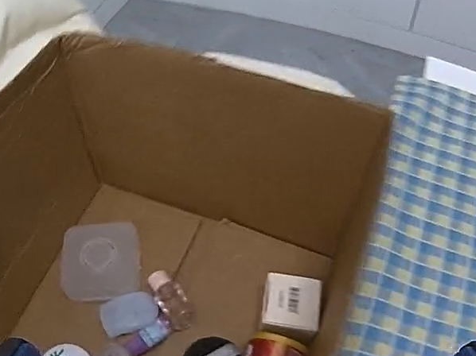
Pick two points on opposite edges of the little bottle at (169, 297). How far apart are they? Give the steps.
Real size ~ 6.4 cm
Endpoints: (156, 271), (186, 328)
Size in the image = sqrt((186 - 156)**2 + (328 - 271)**2) = 64 px
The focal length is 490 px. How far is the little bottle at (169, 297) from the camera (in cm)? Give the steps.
Distance = focal length * real size / size in the image = 490 * 6.4 / 64 = 49.0 cm
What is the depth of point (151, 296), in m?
0.47
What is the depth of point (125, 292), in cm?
46.8
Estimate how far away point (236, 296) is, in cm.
48.8
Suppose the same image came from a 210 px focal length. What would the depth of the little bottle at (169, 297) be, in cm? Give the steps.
Distance = focal length * real size / size in the image = 210 * 6.4 / 64 = 21.0 cm
